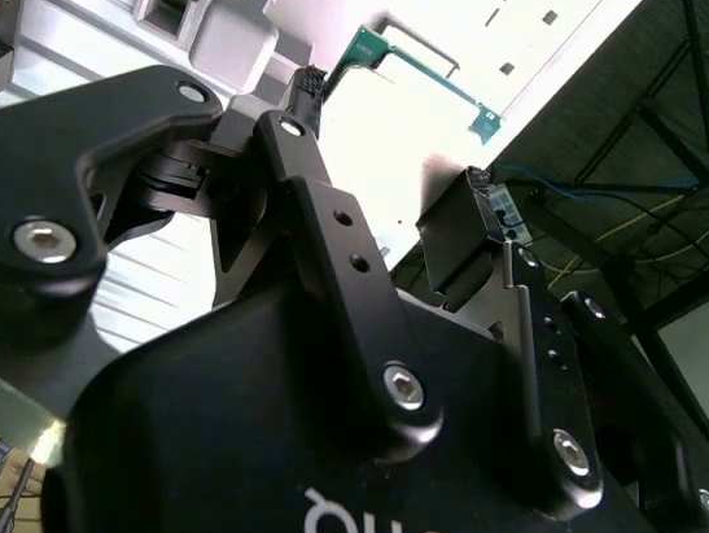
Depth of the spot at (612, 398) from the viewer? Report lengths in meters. Somewhere near 0.11 m.
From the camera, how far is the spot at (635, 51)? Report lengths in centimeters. Looks like 113 cm.
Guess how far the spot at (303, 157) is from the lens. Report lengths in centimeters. That's 11 cm.
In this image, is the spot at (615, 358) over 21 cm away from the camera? no
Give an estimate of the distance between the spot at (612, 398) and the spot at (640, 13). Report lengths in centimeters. They're about 124 cm apart.
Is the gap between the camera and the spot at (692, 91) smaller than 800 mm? no
